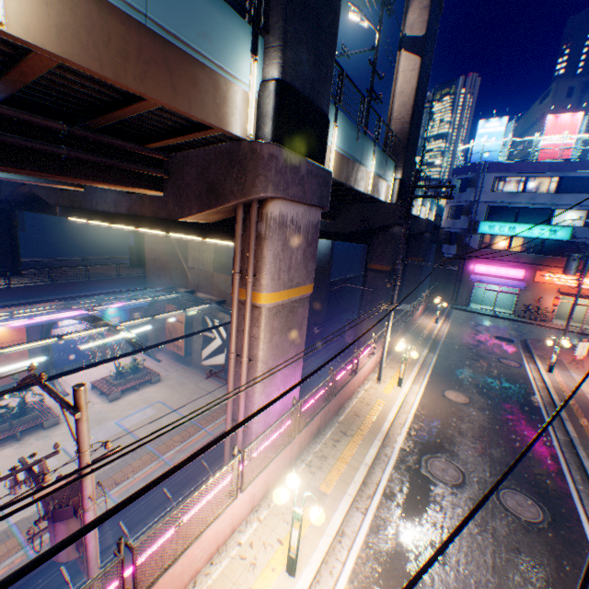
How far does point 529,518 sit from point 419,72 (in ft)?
73.0

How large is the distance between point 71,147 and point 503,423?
59.8 ft

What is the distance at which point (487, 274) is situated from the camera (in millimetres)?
32906

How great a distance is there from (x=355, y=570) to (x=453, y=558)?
98.4 inches

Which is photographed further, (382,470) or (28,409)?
(28,409)

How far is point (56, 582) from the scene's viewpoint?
11.5 meters

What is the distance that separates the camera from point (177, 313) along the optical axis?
1972cm

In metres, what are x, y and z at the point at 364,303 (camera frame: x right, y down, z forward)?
(5.23, 0.65, 21.89)

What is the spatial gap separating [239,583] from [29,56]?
33.3 feet

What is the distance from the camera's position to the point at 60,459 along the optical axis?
15.6 m

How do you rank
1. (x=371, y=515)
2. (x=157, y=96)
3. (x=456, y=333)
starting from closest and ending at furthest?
(x=157, y=96) < (x=371, y=515) < (x=456, y=333)

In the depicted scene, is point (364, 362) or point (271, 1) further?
point (364, 362)

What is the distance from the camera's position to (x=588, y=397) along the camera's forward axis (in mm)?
15430

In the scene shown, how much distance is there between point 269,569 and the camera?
6316 mm

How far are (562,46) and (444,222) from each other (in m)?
61.9

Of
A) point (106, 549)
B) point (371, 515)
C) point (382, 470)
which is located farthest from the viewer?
point (106, 549)

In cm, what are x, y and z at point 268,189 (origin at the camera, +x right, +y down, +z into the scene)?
(-71, -286, 799)

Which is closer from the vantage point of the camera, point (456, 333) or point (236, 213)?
point (236, 213)

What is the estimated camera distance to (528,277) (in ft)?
102

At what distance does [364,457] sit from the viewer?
972 centimetres

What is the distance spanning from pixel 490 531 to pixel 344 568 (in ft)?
14.0

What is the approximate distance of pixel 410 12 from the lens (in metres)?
17.8

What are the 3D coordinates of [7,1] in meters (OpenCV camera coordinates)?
(-3.79, -3.87, 3.89)
